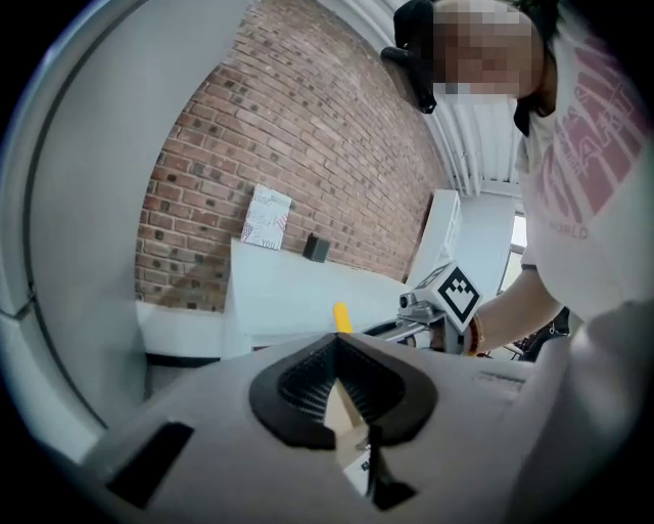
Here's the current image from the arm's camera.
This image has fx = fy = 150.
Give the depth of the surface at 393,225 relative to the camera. 1332mm
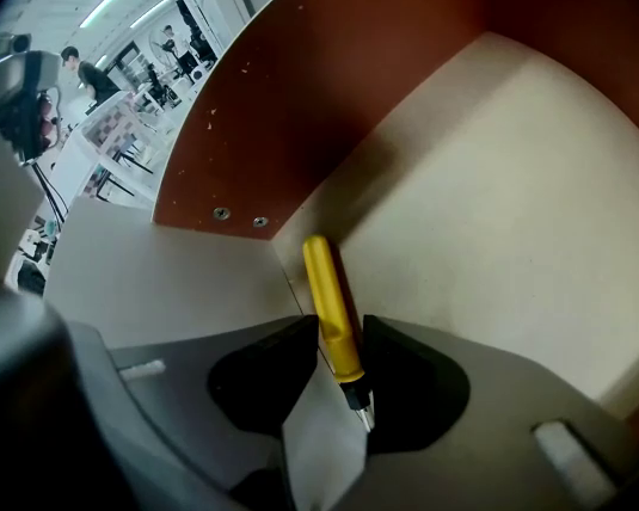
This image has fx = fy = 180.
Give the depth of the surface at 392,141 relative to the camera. 105mm
